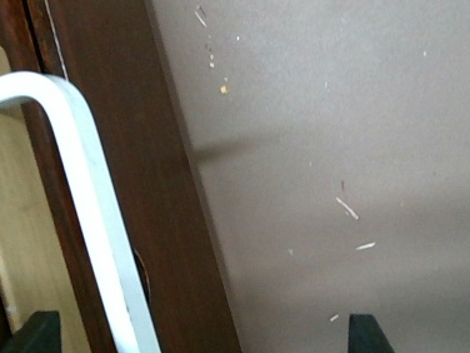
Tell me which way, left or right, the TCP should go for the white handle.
left

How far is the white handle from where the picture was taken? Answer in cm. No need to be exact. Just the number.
14

